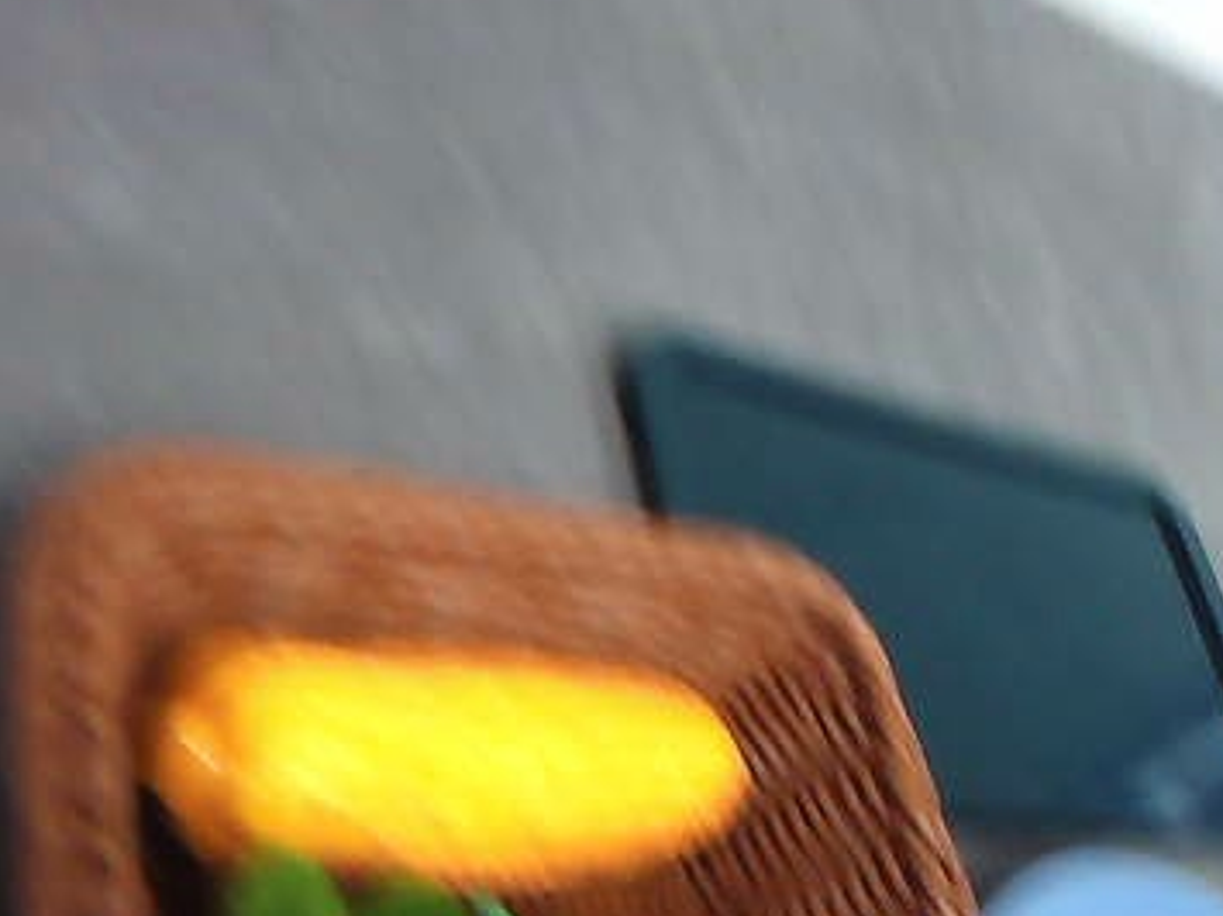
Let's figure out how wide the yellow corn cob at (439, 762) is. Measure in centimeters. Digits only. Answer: 4.7
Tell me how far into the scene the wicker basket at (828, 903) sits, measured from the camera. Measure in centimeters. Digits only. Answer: 36.3
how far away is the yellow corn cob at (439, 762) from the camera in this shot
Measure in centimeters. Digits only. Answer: 28.9
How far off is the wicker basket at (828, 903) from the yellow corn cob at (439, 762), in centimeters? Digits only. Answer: 11.2
